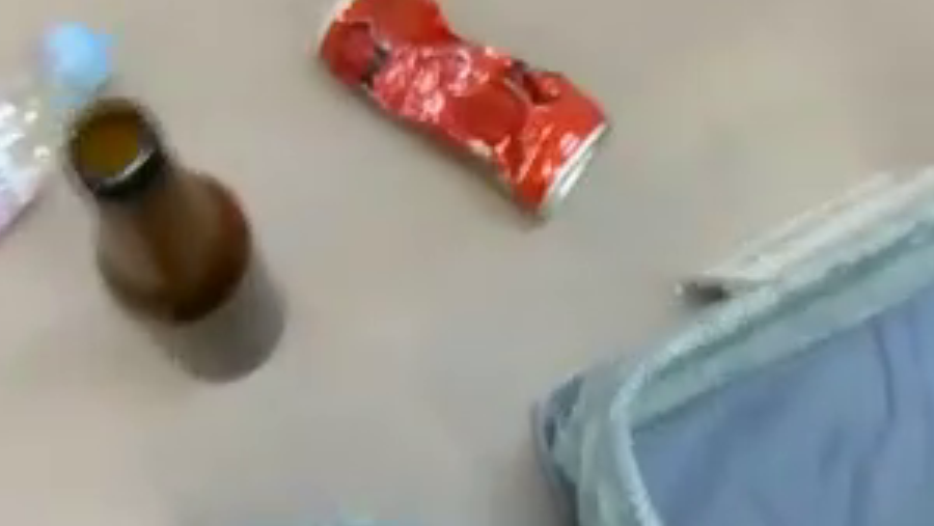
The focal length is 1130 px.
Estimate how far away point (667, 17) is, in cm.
50.7
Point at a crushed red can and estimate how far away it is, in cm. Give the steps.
Pixel: (502, 113)
Edge pixels: (430, 134), (491, 47)
Apparent span = sqrt((491 - 430)^2 + (134 - 47)^2) = 106 px
Actual span ≈ 4.4 cm
Depth = focal length * actual span / apparent span = 1130 * 4.4 / 106 = 46.9 cm
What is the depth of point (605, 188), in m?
0.489
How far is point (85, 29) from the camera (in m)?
0.440
